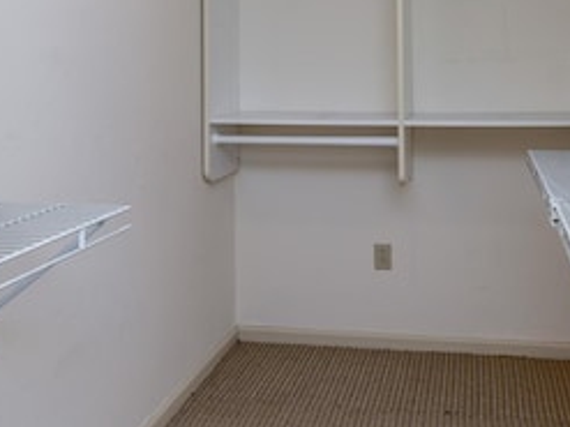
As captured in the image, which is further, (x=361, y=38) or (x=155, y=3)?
(x=361, y=38)

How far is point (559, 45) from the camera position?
349cm

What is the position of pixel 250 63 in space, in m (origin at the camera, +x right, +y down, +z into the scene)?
(-0.14, -0.66, 3.81)

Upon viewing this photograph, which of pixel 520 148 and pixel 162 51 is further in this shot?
pixel 520 148

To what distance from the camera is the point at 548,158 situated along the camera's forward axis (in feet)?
9.44

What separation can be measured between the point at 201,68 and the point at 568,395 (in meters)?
1.89

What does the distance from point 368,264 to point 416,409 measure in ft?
2.90

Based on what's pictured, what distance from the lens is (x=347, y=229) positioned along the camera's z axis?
3778mm

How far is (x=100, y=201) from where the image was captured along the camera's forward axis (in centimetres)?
247

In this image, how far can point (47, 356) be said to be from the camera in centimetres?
221

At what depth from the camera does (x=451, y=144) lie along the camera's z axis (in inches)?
143

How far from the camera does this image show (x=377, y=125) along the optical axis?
3.45 metres

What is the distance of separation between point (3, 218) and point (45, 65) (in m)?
0.47

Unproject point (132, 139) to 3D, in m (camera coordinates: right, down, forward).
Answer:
(-0.46, -0.23, 2.70)

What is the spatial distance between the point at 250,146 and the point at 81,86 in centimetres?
152

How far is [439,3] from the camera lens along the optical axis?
3611mm

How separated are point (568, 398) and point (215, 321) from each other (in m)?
1.47

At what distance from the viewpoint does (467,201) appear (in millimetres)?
3636

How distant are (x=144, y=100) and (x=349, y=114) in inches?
43.4

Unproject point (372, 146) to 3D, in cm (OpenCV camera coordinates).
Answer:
(39, -29, 369)
